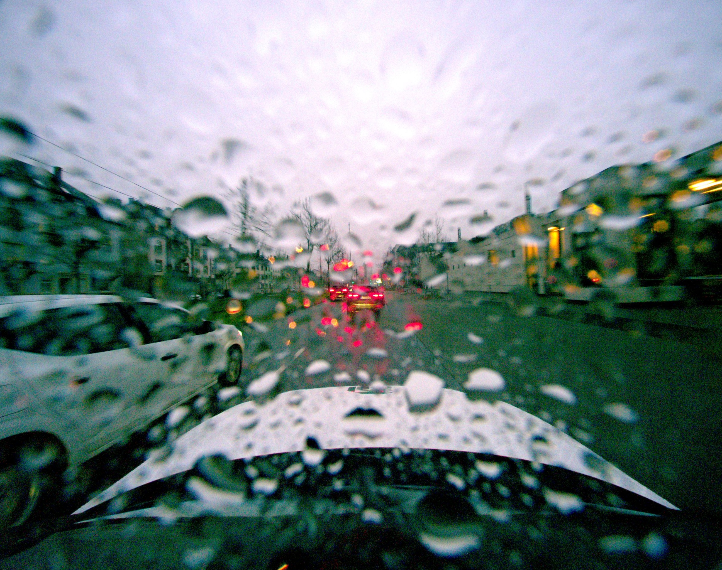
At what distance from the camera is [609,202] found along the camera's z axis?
1095cm

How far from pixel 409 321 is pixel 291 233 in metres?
16.8

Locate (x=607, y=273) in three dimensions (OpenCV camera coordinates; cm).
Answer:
(997, -39, 1115)

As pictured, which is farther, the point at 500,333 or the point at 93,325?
the point at 500,333

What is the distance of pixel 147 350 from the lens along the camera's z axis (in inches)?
104

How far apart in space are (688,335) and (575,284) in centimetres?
795

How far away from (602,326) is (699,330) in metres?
1.66

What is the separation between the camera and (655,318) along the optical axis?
776 centimetres

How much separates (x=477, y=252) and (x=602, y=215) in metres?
19.8

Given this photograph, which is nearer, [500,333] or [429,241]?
[500,333]

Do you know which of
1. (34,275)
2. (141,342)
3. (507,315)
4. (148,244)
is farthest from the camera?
(148,244)

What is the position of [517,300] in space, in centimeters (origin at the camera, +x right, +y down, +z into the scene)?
(901, 101, 1604)

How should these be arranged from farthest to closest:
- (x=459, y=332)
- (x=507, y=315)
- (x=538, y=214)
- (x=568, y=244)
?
(x=538, y=214) → (x=568, y=244) → (x=507, y=315) → (x=459, y=332)

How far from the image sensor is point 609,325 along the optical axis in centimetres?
726

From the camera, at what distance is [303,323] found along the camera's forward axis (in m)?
11.0

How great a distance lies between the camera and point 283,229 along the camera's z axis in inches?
943

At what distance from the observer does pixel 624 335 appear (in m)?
6.08

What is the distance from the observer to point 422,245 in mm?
25827

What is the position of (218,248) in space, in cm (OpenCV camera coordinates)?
(-563, -130, 1031)

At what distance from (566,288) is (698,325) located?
7302mm

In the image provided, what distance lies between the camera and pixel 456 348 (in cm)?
615

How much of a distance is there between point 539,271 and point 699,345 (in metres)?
15.7

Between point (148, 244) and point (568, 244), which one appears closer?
point (568, 244)
